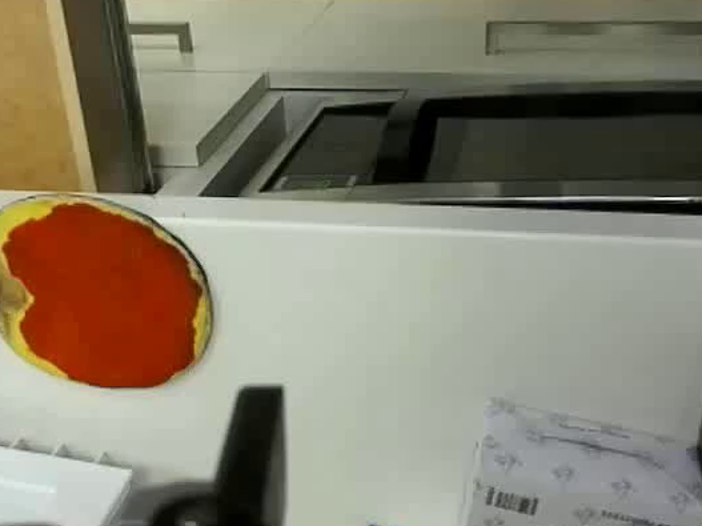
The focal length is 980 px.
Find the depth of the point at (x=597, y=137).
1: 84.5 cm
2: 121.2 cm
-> 1
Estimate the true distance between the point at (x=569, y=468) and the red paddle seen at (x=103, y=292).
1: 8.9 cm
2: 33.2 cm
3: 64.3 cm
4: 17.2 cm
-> 2
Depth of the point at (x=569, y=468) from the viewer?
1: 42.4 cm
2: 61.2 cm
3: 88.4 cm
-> 2
